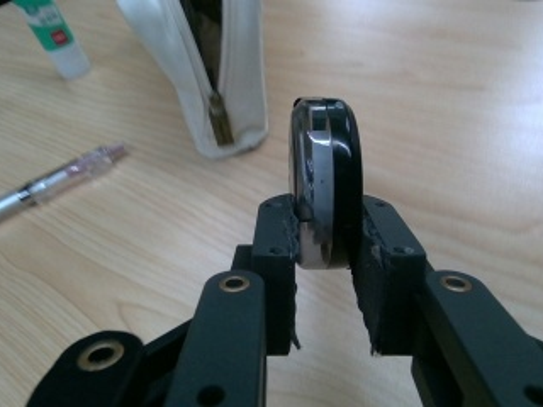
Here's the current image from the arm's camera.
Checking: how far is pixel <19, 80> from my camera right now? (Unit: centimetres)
Approximately 33.4 centimetres.
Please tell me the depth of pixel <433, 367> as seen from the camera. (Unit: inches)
Approximately 2.7 inches.
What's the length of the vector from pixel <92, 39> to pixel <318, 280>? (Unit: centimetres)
Approximately 34.2 centimetres.
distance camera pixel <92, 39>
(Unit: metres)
Approximately 0.367 metres.
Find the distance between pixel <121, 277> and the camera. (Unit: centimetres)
Approximately 18.3 centimetres.
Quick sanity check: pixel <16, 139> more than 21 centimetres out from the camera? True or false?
True.
